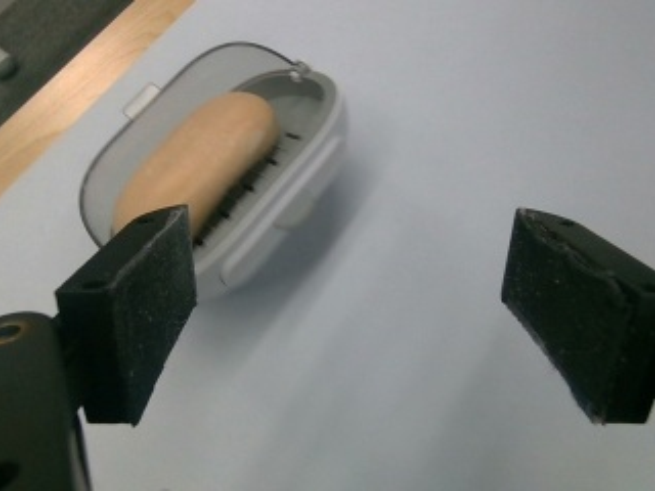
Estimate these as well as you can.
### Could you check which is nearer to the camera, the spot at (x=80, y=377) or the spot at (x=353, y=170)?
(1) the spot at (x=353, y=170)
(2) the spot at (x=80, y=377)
2

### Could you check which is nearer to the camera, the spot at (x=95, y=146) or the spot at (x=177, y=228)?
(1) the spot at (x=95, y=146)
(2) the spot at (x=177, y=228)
2

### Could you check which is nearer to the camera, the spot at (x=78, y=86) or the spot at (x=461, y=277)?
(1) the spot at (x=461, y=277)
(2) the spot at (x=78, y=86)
1

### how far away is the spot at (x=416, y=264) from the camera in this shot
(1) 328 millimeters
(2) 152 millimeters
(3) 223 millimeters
3

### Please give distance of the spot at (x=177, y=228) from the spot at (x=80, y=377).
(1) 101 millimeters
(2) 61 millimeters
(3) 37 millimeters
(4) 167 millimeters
3

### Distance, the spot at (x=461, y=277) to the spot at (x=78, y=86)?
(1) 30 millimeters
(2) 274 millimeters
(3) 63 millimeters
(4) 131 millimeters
2

